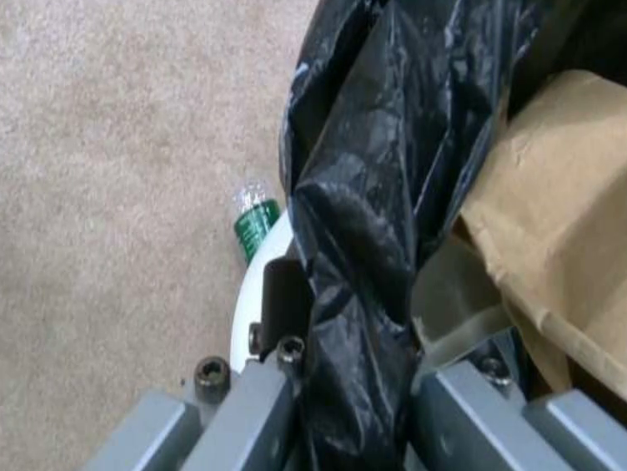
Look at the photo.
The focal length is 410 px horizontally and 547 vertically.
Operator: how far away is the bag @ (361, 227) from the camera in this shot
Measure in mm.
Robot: 88 mm.
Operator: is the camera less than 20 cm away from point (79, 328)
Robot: Nope
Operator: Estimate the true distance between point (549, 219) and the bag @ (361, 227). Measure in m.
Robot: My estimate is 0.07 m.
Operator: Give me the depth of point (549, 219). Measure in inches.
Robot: Its depth is about 5 in.
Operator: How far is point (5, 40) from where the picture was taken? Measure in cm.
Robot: Looks like 49 cm.
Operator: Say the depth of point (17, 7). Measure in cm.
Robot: It's 51 cm away.
